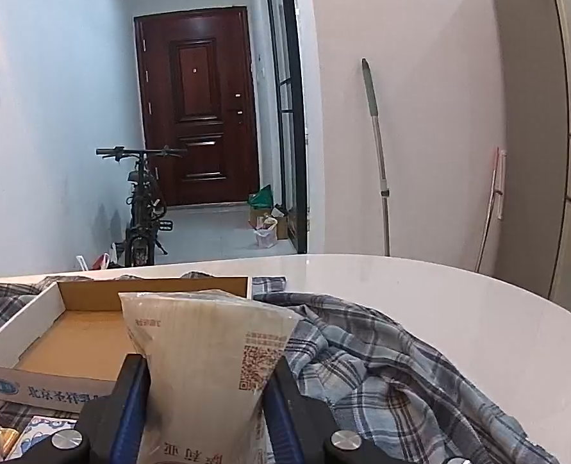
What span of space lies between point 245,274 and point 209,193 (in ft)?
12.496

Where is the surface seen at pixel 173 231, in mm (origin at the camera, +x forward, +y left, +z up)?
(3402, 991, 13)

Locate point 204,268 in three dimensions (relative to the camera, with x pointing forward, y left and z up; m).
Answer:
(0.582, 0.122, -0.054)

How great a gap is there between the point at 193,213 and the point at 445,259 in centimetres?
281.8

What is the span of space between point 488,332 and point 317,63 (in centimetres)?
137.3

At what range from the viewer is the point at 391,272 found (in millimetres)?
569

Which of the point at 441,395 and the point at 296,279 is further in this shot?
the point at 296,279

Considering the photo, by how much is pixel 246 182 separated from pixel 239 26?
5.700ft

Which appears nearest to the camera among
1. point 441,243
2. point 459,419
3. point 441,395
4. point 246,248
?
point 459,419

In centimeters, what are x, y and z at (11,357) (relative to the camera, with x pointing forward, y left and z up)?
(29.7, 25.8, -12.0)

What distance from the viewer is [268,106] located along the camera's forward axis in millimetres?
3527

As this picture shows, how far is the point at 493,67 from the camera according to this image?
1.596m

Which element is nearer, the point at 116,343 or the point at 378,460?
the point at 378,460

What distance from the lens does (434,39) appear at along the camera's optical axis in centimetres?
152.7

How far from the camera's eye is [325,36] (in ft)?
4.814

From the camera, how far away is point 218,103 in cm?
402.5

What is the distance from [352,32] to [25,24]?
57.11 inches

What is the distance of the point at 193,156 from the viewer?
4128mm

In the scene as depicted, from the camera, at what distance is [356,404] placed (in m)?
0.278

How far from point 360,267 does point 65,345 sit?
418mm

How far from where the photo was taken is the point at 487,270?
6.024ft

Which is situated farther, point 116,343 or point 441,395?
point 116,343

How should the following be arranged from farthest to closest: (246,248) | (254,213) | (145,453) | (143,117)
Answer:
(143,117), (254,213), (246,248), (145,453)
